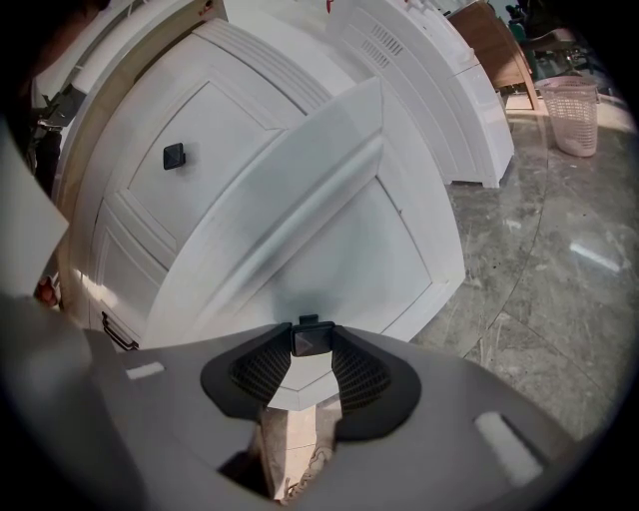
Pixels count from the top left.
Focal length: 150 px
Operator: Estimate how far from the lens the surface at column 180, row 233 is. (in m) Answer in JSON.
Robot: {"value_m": 0.167}
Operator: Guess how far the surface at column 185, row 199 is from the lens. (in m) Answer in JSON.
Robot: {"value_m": 0.158}
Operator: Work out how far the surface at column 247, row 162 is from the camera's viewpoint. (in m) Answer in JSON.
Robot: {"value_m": 0.163}
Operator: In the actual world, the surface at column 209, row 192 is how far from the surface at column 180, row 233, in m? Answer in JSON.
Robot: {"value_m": 0.072}
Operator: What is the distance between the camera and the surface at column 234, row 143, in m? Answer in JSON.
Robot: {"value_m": 0.152}
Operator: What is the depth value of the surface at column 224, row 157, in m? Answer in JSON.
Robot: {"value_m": 0.155}
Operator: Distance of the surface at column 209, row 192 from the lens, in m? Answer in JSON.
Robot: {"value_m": 0.164}
